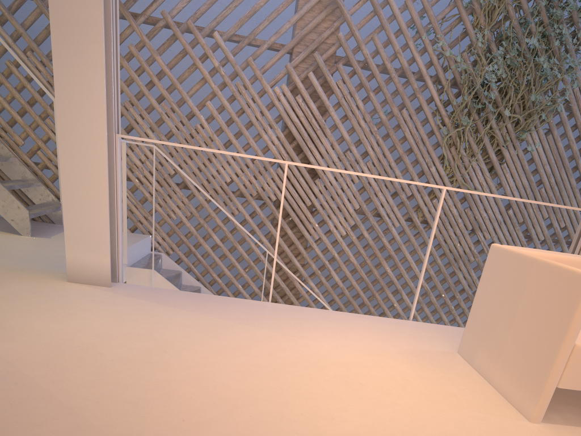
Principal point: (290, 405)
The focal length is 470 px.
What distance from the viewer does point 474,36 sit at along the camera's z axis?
259 centimetres

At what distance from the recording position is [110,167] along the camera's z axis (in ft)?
5.13

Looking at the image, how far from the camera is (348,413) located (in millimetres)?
1018

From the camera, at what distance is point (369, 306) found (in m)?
3.29

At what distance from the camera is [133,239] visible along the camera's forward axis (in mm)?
2651

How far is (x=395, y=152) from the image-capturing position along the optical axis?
164 inches

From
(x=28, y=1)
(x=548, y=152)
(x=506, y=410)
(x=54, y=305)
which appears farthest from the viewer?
(x=28, y=1)

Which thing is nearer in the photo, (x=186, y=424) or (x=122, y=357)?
(x=186, y=424)

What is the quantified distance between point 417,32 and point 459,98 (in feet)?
5.21

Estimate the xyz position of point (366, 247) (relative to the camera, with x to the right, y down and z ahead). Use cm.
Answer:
(52, -107, 315)

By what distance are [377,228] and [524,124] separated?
3.51 feet

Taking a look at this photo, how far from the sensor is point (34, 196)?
8.72 ft

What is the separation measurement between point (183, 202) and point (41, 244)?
101 cm

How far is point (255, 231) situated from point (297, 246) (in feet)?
0.93

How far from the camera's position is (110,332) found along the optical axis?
125 centimetres

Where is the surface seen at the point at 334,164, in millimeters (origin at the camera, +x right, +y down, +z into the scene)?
(273, -1496, 2895)

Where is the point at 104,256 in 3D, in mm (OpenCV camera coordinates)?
(-644, -517, 1614)

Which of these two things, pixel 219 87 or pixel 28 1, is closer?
pixel 219 87

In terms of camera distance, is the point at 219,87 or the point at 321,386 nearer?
the point at 321,386

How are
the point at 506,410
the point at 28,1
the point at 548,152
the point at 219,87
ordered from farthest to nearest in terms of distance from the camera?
the point at 28,1, the point at 548,152, the point at 219,87, the point at 506,410

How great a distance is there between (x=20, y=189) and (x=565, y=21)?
326 cm

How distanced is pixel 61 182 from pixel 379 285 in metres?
3.60

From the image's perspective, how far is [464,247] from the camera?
3.19m
